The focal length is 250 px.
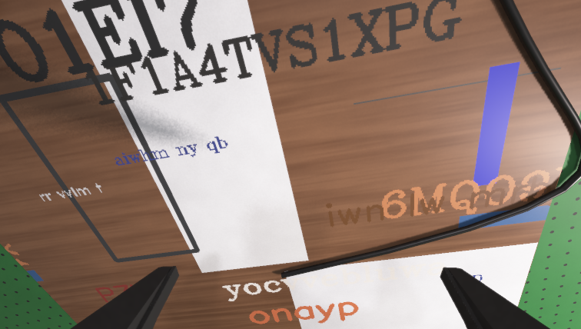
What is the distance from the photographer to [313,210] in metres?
0.145

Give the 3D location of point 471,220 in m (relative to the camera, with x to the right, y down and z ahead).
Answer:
(0.106, 0.033, 0.143)

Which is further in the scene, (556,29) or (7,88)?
(7,88)

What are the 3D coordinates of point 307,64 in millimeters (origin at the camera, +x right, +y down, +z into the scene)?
(7, -44, 108)

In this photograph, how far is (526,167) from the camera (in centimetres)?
12.5

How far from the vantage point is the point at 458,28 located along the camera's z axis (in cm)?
9.8

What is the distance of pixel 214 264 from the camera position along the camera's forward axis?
0.170m

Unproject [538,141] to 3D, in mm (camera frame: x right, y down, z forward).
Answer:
(123, -11, 119)

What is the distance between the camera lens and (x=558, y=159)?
12.2cm

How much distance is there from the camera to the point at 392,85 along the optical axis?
11.0cm

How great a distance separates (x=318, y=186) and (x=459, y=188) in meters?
0.078

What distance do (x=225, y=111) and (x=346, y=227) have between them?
0.314ft

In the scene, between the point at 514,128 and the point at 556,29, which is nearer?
the point at 556,29

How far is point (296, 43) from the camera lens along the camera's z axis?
0.105 meters

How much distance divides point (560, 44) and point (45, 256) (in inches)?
12.07

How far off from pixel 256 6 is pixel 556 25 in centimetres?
12.2

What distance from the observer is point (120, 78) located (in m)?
0.116

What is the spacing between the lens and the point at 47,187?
0.483 ft

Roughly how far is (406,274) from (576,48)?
0.481 ft
